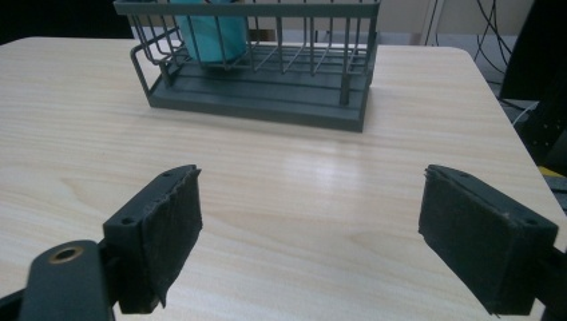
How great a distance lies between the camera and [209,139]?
0.27 m

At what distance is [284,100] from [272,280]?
17.0cm

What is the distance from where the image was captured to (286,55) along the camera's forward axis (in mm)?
301

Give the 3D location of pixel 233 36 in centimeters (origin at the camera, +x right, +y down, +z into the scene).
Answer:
(-4.7, -11.7, 27.6)

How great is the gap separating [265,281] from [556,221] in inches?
7.12

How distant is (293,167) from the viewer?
230mm

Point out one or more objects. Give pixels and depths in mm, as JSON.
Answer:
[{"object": "basket", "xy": [281, 100], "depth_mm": 278}, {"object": "cup", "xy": [215, 32], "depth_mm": 264}]

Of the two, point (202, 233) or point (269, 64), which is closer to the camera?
point (202, 233)

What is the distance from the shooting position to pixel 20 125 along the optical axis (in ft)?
1.02

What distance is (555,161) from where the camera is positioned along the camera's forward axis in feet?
3.52

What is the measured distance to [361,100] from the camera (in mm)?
255

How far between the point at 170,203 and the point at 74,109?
0.35 metres

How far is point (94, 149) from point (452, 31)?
5.231ft

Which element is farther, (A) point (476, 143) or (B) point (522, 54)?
(B) point (522, 54)

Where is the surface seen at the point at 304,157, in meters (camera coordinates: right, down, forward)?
(0.017, -0.003, 0.240)

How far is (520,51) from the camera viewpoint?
108.2cm

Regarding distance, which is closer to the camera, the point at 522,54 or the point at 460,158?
the point at 460,158

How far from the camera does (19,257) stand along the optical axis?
0.18m
